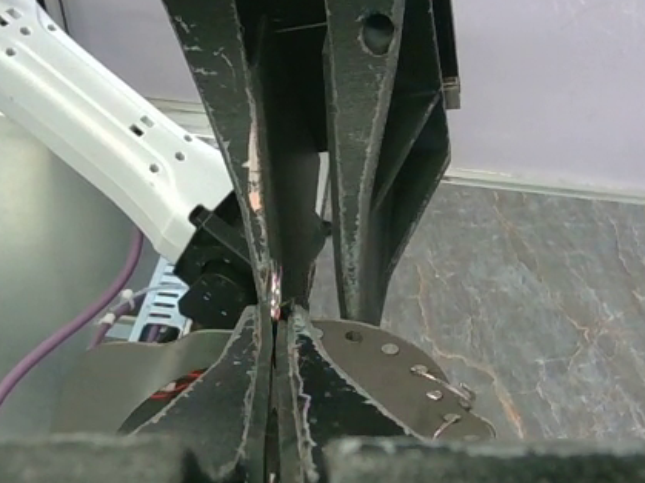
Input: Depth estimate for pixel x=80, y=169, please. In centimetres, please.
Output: 40.1 centimetres.
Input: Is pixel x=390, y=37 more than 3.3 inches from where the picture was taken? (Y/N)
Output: Y.
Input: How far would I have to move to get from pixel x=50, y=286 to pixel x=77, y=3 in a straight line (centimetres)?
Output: 30.2 centimetres.
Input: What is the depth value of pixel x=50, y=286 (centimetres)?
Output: 52.7 centimetres.
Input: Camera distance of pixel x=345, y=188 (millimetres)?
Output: 161 millimetres.
